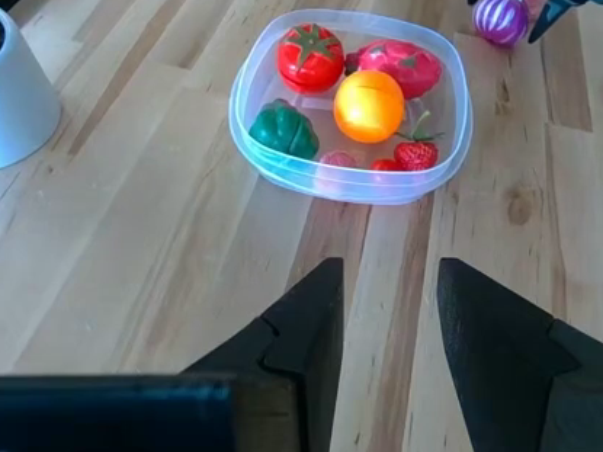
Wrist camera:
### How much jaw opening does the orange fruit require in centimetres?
5

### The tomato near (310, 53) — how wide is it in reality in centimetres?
5

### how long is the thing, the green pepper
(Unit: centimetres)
5

